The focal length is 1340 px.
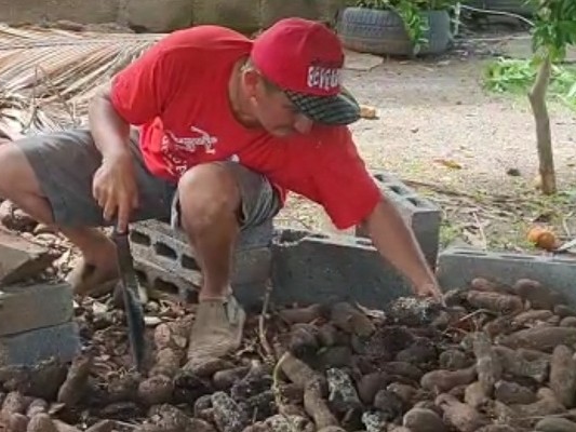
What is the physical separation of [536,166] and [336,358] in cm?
282

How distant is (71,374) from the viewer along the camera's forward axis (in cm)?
288

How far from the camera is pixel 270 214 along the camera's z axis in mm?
3399

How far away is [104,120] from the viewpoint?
129 inches

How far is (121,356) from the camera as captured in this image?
129 inches

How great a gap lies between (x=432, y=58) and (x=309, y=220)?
3.81 metres

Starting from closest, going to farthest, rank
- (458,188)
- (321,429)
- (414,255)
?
(321,429) < (414,255) < (458,188)

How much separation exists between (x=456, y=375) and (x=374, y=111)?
3698 mm

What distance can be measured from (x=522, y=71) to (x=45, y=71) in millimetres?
2934

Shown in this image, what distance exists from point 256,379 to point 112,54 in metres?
3.40

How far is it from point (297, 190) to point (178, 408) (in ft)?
2.39

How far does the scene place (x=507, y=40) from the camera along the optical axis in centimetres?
878

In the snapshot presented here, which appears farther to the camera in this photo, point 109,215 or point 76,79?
point 76,79

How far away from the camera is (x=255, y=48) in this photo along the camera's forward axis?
3.07 metres

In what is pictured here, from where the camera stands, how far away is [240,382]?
9.59ft

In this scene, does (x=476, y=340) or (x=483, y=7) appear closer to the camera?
(x=476, y=340)

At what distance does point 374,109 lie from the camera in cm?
656

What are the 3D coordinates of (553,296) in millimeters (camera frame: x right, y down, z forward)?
(682, 206, 3421)

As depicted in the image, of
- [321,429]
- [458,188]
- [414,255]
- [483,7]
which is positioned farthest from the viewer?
[483,7]

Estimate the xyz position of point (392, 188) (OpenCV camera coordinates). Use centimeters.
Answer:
(32, -8, 406)

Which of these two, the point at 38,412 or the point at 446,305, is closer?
the point at 38,412

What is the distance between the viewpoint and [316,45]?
117 inches

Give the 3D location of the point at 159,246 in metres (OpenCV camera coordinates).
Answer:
(-0.36, 0.09, 3.71)
